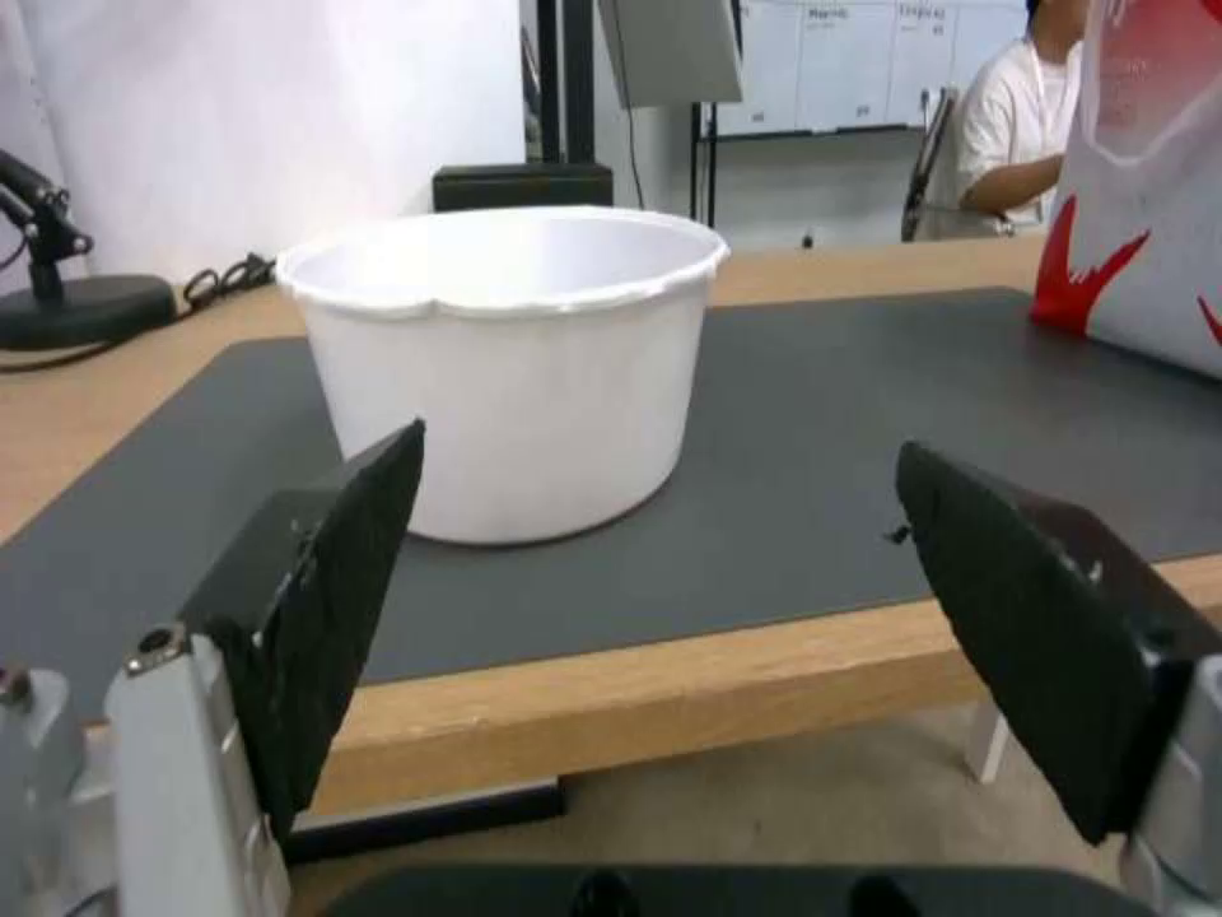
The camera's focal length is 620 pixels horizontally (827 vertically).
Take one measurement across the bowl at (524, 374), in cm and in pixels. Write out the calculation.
Physical span ≈ 17.8 cm
Edges: (322, 389), (696, 363)
Span in the image = √((696 - 322)² + (389 - 363)²) = 375 px
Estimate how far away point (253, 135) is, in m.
0.733
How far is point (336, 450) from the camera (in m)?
0.374
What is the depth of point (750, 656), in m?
0.243
